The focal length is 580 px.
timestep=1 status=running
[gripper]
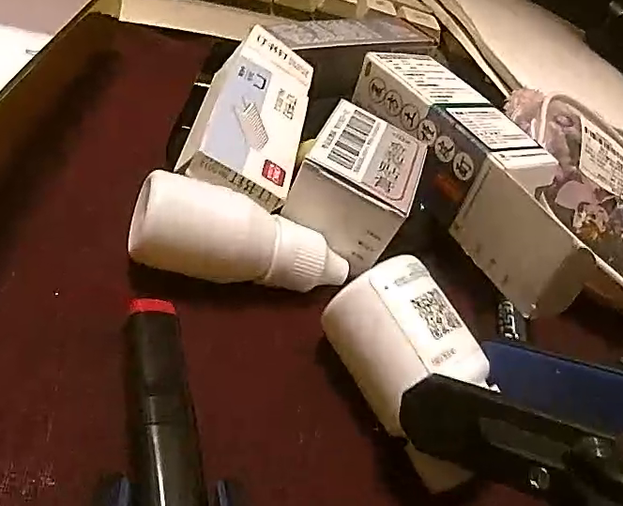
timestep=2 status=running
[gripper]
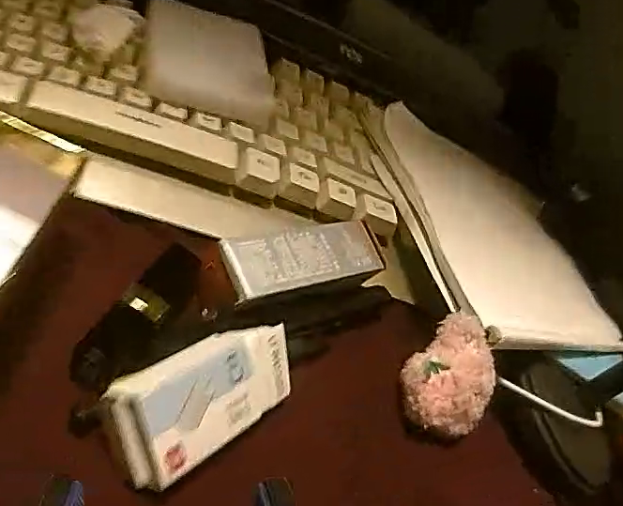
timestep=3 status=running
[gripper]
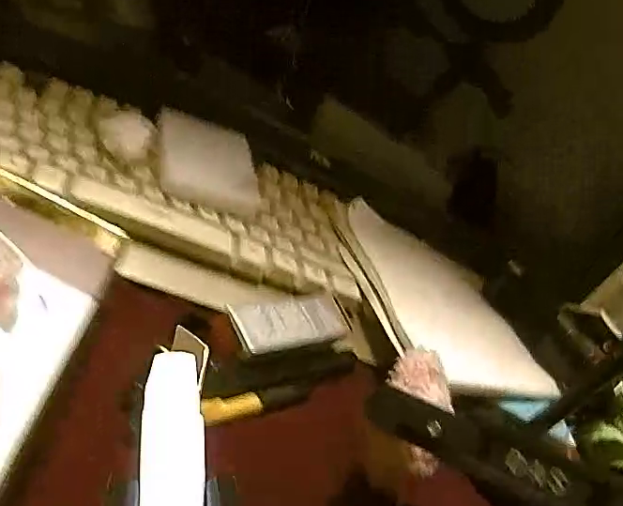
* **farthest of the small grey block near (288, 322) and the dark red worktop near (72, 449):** small grey block
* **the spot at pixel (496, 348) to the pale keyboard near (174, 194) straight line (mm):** 265
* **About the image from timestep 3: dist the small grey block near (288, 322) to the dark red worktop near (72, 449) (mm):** 143
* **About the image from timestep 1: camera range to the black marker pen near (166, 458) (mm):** 113
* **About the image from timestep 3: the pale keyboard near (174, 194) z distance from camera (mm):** 354
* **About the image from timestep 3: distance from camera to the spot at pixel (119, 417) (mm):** 230
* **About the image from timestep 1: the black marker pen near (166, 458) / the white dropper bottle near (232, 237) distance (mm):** 61
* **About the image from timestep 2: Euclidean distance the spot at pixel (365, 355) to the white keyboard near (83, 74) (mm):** 195
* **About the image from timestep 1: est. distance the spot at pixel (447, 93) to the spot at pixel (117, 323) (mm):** 140
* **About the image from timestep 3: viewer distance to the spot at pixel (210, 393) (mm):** 260
